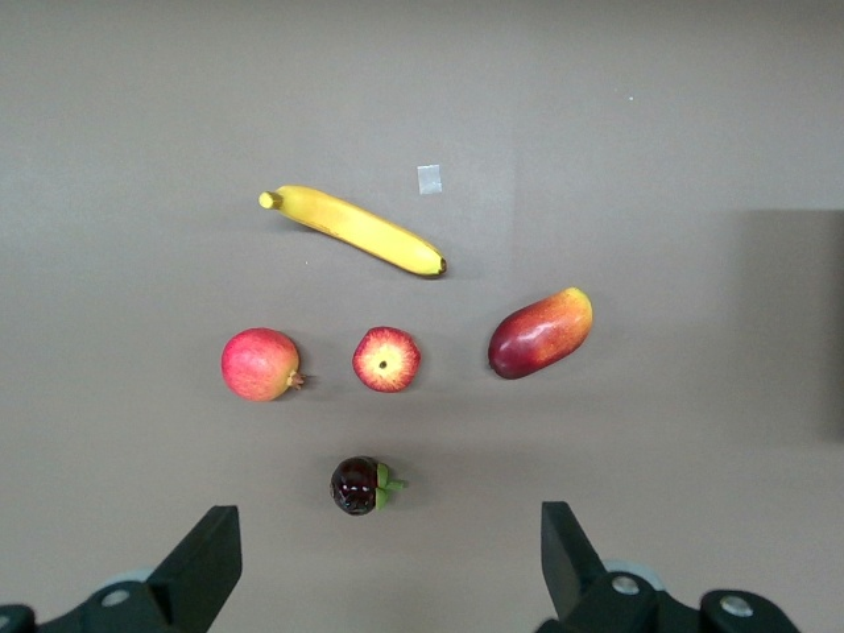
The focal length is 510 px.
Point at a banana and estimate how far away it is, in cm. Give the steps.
Location: (356, 228)
Edge pixels: (276, 191), (446, 268)
Apparent size = sqrt((446 - 276)^2 + (268 - 191)^2) = 187 px
Actual size: about 18.5 cm
Distance from the camera = focal length * actual size / apparent size = 510 * 18.5 / 187 = 50.5 cm
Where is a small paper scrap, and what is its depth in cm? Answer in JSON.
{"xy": [429, 180], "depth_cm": 55.2}
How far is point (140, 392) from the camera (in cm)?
58.9
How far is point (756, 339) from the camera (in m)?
0.553
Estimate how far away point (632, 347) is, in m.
0.560
